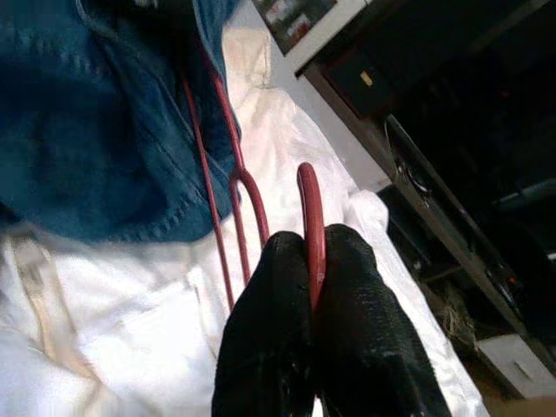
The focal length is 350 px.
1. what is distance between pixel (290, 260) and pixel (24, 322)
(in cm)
21 cm
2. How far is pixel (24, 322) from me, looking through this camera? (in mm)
207 mm
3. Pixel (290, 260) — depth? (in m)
0.07 m
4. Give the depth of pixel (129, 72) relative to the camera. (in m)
0.19 m
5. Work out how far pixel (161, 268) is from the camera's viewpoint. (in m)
0.29 m
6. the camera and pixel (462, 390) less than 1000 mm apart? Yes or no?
yes
